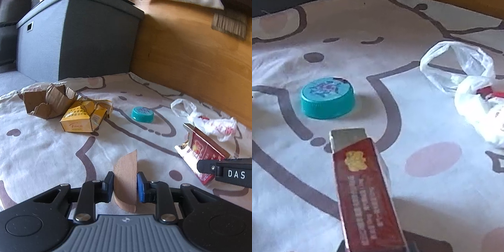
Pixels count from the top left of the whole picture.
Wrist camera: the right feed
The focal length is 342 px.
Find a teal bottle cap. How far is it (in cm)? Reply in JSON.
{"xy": [327, 98], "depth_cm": 28.4}
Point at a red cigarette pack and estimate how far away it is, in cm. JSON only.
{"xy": [368, 203], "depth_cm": 12.9}
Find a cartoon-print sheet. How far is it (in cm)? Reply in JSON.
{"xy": [464, 213], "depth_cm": 20.7}
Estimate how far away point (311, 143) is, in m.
0.262
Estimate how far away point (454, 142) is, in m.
0.261
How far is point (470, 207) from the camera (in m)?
0.210
